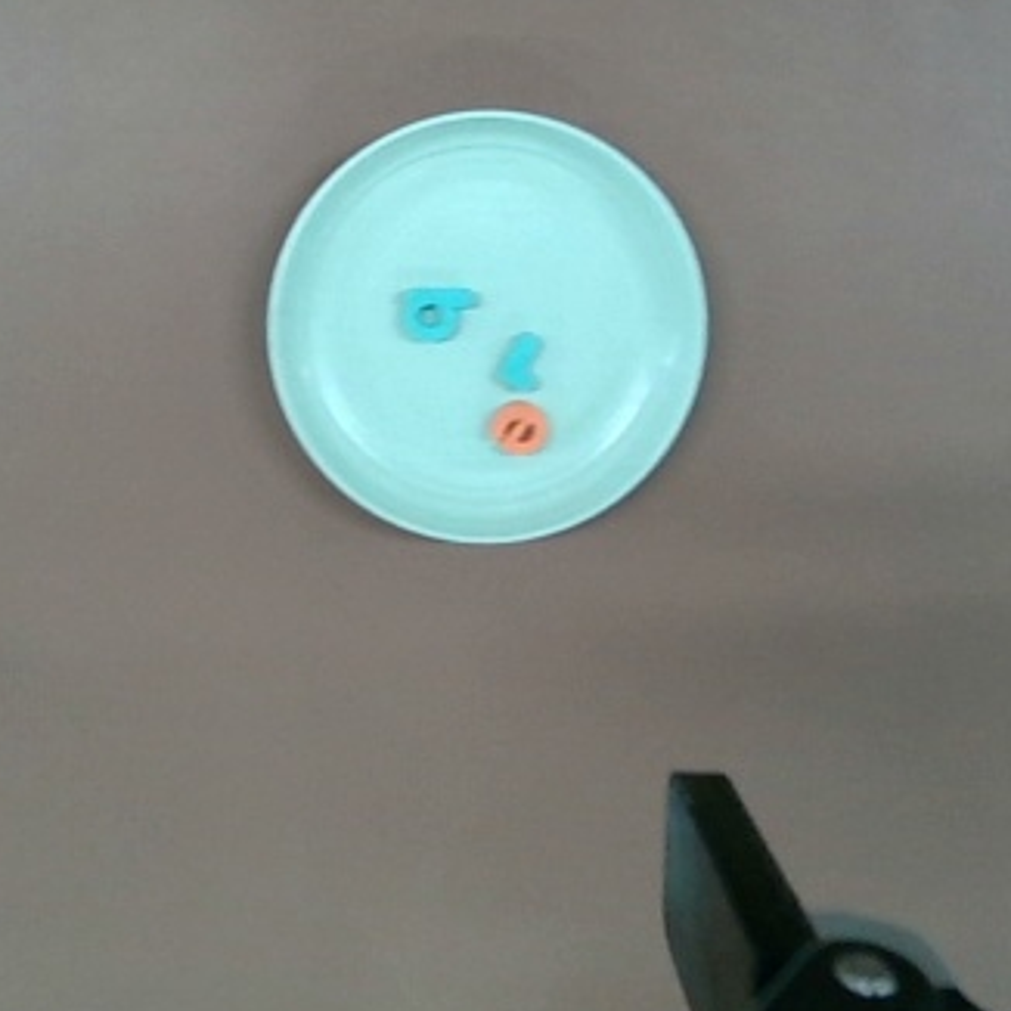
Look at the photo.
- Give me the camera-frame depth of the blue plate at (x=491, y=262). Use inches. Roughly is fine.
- That's 22 in.
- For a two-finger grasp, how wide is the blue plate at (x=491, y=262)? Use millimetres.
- It's about 200 mm across.
